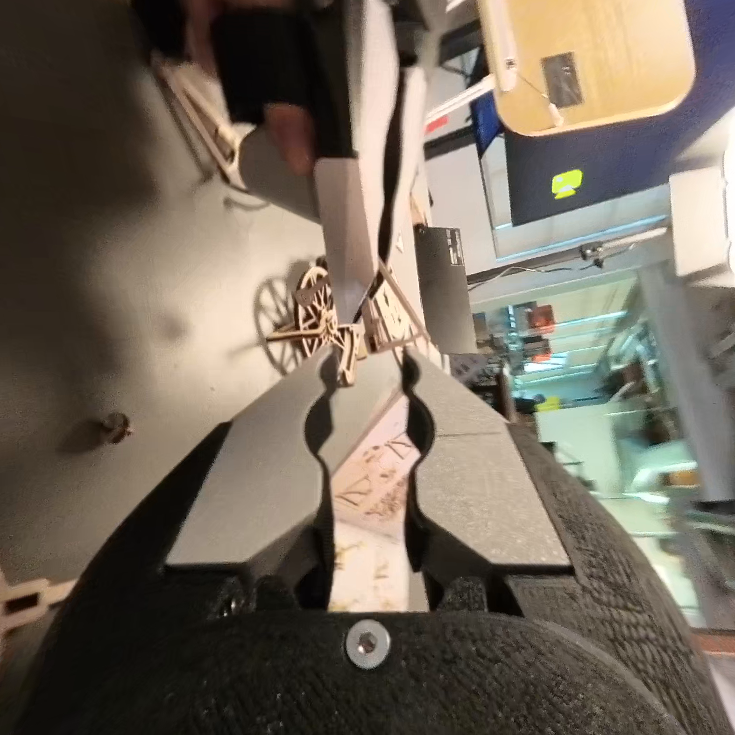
From the viewpoint of this photo, the spot at pixel column 153, row 509 is 7.3 centimeters away.
The depth gap between the spot at pixel column 419, row 60 and the farther spot at pixel column 574, row 225 is 458.8 centimeters.
A string stretched from the spot at pixel column 660, row 13 to the spot at pixel column 419, row 60 would measure 57.9 centimeters.
The camera sees the spot at pixel column 449, row 492 at a depth of 7.5 centimeters.
By my estimate, the spot at pixel column 661, row 199 is 437.5 centimeters from the camera.
The Euclidean distance from the spot at pixel column 574, row 225 to the spot at pixel column 153, row 509 measures 563.7 centimeters.
The range from the camera to the spot at pixel column 660, row 13 is 48.4 centimeters.
